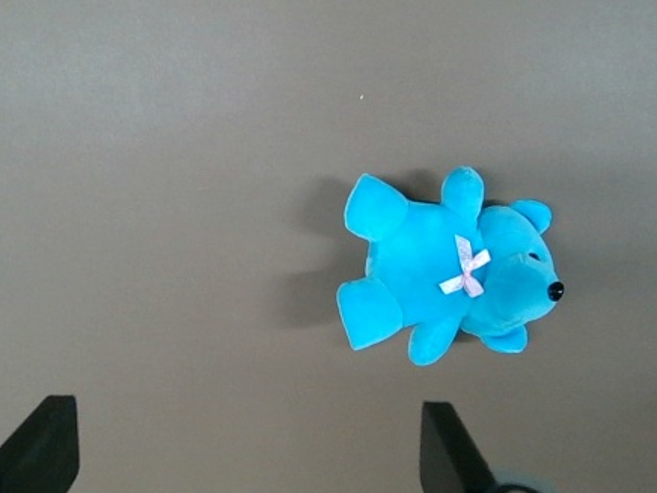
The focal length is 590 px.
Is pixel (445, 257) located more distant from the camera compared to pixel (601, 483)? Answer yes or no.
No.
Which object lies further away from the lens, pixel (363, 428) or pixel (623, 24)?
Pixel (363, 428).
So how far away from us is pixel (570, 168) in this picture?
21.2 in.
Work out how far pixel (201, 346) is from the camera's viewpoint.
22.5 in.
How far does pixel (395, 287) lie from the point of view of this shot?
20.6 in.
